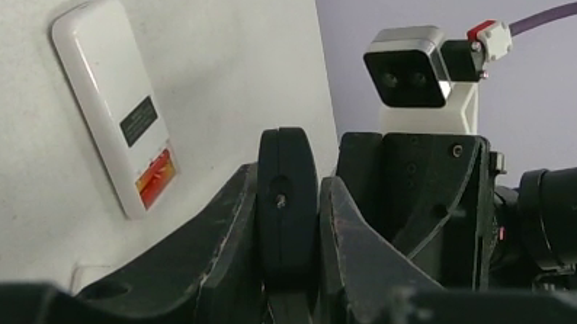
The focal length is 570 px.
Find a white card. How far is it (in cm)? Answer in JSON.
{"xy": [118, 103], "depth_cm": 33.0}
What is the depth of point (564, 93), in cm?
77.6
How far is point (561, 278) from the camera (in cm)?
38.6
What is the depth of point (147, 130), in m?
0.357
